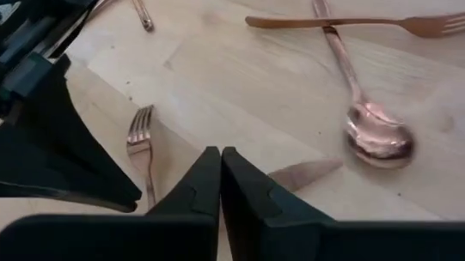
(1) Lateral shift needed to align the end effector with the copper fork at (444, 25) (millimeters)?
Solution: 165mm to the right, more or less.
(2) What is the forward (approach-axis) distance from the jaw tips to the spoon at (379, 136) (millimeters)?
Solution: About 65mm along the axis.
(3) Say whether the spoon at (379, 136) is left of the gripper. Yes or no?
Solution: No
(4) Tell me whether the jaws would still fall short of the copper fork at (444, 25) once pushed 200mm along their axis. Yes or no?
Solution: No
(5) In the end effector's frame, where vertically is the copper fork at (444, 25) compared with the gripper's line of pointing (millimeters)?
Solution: The copper fork at (444, 25) is 42mm up.
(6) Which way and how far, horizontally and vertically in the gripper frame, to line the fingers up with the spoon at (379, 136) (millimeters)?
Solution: It's 110mm to the right and 24mm down.
